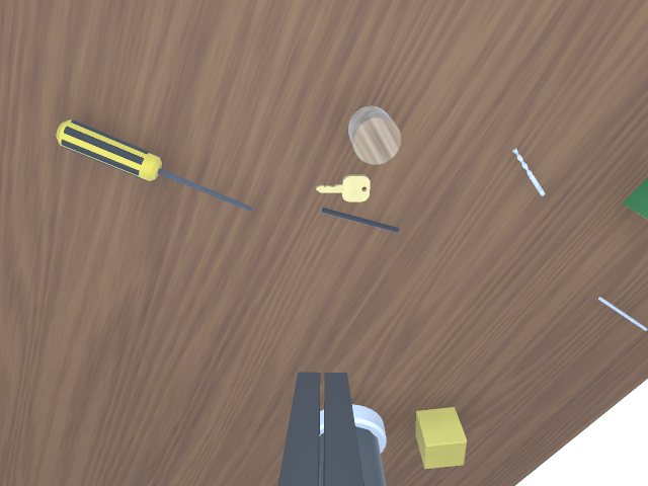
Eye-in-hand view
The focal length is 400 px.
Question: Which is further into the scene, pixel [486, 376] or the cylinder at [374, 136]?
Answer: Looks like pixel [486, 376].

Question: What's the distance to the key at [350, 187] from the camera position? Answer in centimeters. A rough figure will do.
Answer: The camera is 31 cm from the key at [350, 187].

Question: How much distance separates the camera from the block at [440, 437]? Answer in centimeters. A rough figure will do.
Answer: 42 cm, roughly.

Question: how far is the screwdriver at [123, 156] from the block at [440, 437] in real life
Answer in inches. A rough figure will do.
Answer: It comes to 15 in.

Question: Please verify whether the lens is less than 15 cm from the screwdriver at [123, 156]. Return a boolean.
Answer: false

